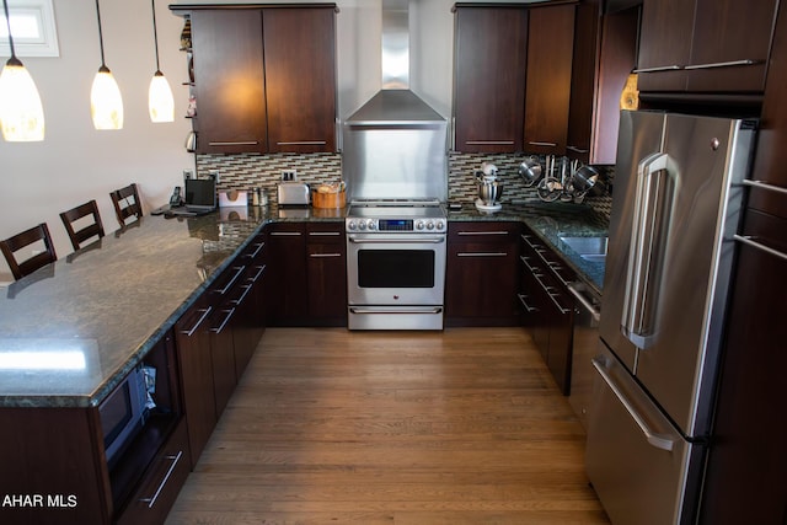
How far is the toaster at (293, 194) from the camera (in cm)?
485.5
